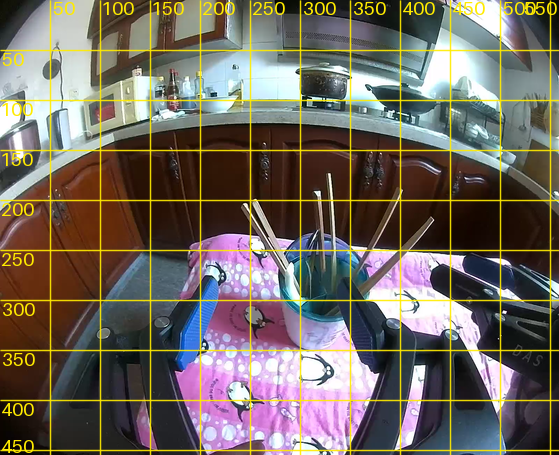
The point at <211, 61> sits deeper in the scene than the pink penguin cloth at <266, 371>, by 29.2 inches.
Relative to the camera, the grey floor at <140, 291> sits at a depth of 38.1 inches.
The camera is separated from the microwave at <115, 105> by 32.3 inches.
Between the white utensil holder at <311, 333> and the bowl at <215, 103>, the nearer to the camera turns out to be the white utensil holder.
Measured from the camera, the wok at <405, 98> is 27.5 inches away.
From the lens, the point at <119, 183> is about 34.5 inches away.
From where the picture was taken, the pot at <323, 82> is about 28.4 inches away.
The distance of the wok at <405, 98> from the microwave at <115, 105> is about 59.2 inches.
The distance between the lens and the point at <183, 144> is 30.6 inches.
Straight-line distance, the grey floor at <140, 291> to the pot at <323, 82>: 52.9 inches.
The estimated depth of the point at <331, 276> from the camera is 11.8 inches.
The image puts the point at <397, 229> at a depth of 33.9 inches.
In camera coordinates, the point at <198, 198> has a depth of 36.1 inches.
